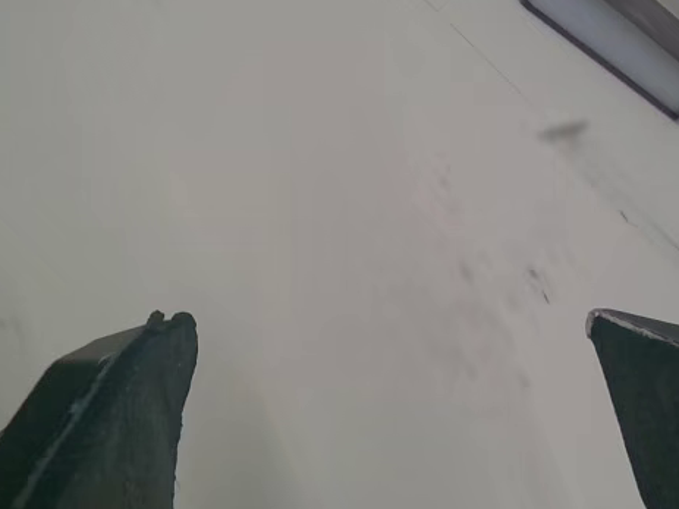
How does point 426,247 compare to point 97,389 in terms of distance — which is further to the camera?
point 426,247

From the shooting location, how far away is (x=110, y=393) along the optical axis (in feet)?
0.222

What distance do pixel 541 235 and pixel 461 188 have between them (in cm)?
4.9

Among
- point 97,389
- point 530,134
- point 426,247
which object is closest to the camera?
point 97,389

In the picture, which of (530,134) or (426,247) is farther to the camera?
(530,134)

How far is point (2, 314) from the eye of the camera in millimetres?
130

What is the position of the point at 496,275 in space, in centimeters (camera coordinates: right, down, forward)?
(6.7, 0.9, 24.1)

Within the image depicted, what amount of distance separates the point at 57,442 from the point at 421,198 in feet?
0.647

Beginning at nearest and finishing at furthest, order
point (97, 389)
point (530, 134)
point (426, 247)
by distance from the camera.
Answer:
point (97, 389)
point (426, 247)
point (530, 134)

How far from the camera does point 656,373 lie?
0.256 feet

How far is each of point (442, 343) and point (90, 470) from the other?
16.1 cm

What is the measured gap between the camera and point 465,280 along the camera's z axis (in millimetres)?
230

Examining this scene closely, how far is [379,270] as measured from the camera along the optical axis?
20.9cm

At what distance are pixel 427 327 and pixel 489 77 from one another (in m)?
0.168

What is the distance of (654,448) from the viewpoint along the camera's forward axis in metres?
0.078

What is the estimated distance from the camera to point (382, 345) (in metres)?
0.193

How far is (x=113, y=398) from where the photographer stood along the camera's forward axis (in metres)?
0.068

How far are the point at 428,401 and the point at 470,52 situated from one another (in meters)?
0.205

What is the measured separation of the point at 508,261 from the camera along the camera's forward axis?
0.819ft

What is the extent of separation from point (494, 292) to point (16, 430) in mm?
200

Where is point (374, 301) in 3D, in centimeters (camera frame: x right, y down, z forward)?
(1.3, 1.7, 20.1)

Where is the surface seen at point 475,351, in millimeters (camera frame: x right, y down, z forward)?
(51, 36, 214)
